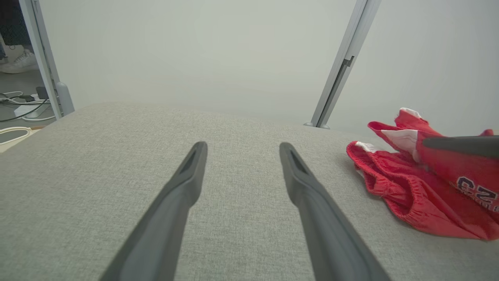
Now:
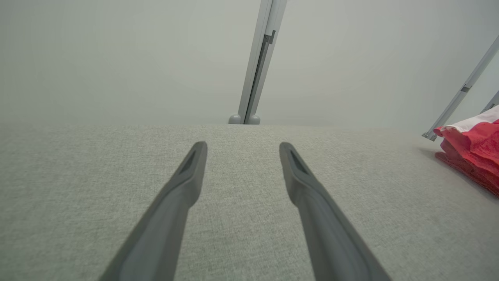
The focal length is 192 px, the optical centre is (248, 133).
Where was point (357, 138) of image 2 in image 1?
hidden
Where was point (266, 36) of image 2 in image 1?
[345, 60]
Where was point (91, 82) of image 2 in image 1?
[213, 87]
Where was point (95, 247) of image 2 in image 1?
[258, 164]
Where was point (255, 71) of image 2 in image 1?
[331, 88]
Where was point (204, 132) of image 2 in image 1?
[296, 126]
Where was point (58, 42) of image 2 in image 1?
[200, 60]
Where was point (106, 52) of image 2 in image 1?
[227, 68]
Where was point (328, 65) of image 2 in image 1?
[402, 87]
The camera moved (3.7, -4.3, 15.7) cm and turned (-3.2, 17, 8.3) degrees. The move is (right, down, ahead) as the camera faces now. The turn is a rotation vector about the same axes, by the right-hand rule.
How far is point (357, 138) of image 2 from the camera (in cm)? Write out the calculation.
Same point in image 1: hidden, so can't triangulate
Depth ≈ 35.3 cm
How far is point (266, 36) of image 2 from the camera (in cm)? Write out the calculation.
Same point in image 1: (345, 60)
Lens distortion: small
Corrected for the turn = (345, 60) rotated by (3.2, -17, -8.3) degrees = (272, 46)
Shift in y = 46 - 36 = 10 px
Pixels from centre = 46 - 133 = -87 px
Depth = (focal length * move down - pixels from centre * move ahead) / shift = (192 * (-4.3) - (-87) * 15.7) / 10 = (-825.6 - (-1365.9)) / 10 = 540.3 / 10 = 54.0 cm
